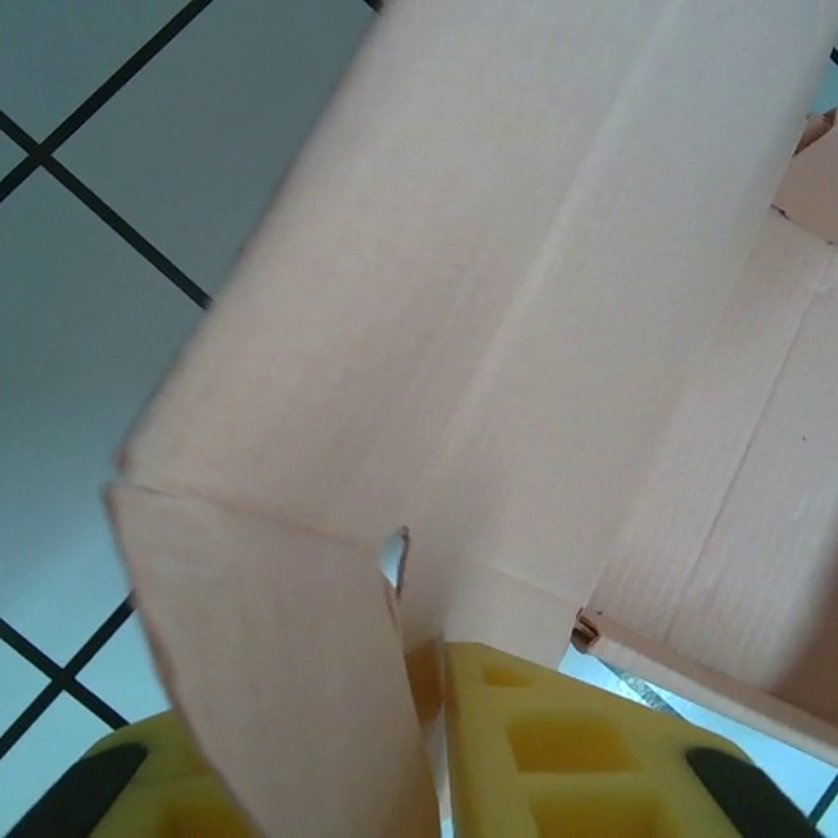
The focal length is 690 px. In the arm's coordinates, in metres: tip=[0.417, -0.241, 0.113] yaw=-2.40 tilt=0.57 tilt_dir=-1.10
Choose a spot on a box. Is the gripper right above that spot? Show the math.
Box: at (763, 405)
Spot straight below the gripper: (352, 577)
Error right in the image ≈ 0.130 m
Error up in the image ≈ 0.050 m
Image right, in the arm's axes = (cos(yaw), sin(yaw)) = (cos(-2.40), sin(-2.40)) = (-0.737, -0.675)
Image up, in the arm's axes = (-sin(yaw), cos(yaw)) = (0.675, -0.737)
Move = error right × image right + error up × image up = 0.130 × (-0.737, -0.675) + 0.050 × (0.675, -0.737) = (-0.062, -0.125) m
Target = tip + move = (0.417, -0.241) + (-0.062, -0.125) = (0.355, -0.366) m
Length of the move = √((-0.062)² + (-0.125)²) = 0.140 m
Lined up (within 0.02 m)? 0.140 ≥ 0.02, so no
